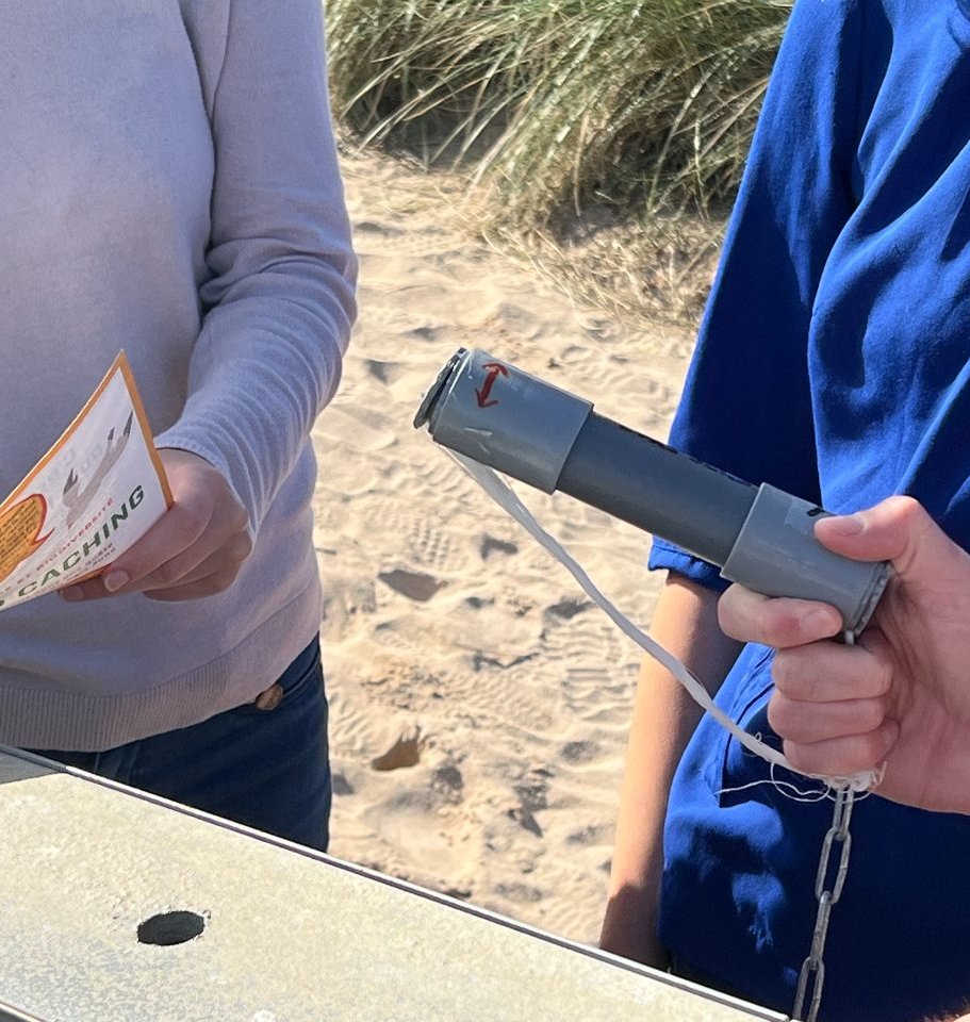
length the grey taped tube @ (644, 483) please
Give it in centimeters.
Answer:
19.3
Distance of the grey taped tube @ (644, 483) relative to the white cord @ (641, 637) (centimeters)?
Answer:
10.7
